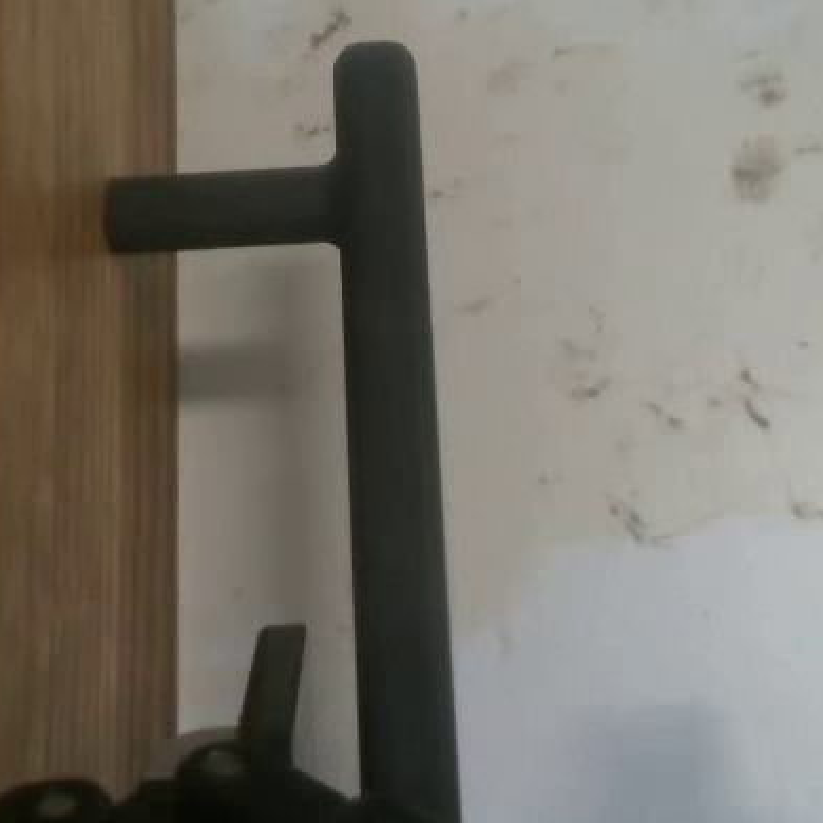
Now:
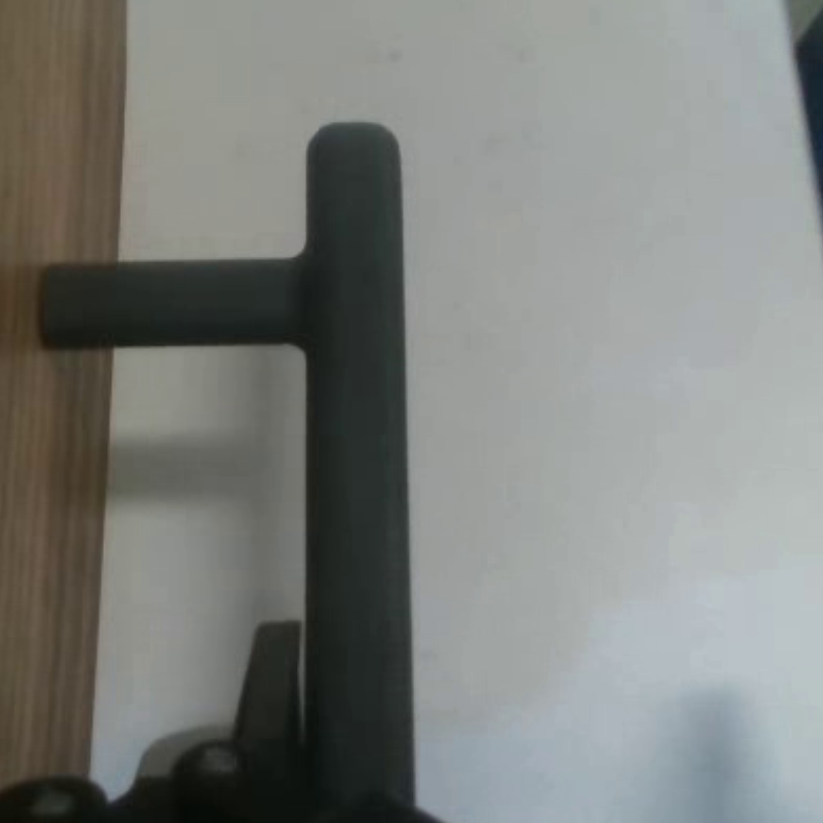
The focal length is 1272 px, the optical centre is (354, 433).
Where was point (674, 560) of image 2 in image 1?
out of view
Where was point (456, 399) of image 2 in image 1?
out of view
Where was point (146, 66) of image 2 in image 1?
out of view
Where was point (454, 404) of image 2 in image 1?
out of view
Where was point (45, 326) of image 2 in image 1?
moved
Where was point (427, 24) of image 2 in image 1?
out of view
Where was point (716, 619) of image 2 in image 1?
out of view
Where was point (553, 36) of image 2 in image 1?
out of view
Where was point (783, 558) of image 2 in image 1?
out of view
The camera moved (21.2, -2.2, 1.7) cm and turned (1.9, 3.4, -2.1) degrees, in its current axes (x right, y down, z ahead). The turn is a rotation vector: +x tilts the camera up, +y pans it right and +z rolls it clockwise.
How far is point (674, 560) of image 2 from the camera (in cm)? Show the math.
In image 1: out of view, so can't triangulate
Depth: about 24.8 cm
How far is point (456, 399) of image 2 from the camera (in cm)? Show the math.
In image 1: out of view, so can't triangulate
Depth: about 26.2 cm
